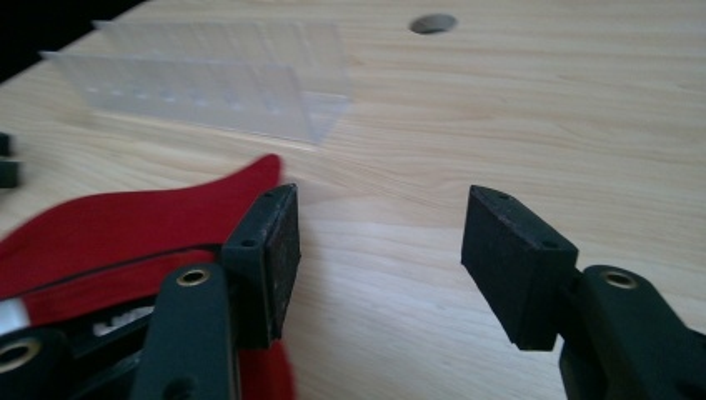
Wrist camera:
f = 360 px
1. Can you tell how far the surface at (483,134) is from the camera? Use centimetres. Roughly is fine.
26 centimetres.
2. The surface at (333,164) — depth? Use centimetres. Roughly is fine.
27 centimetres.
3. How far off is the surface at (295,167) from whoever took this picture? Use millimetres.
271 millimetres.
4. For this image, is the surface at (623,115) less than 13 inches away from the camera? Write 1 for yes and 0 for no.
1
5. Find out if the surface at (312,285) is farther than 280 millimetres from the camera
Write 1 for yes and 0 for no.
0
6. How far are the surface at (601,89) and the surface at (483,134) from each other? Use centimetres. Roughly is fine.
10 centimetres.
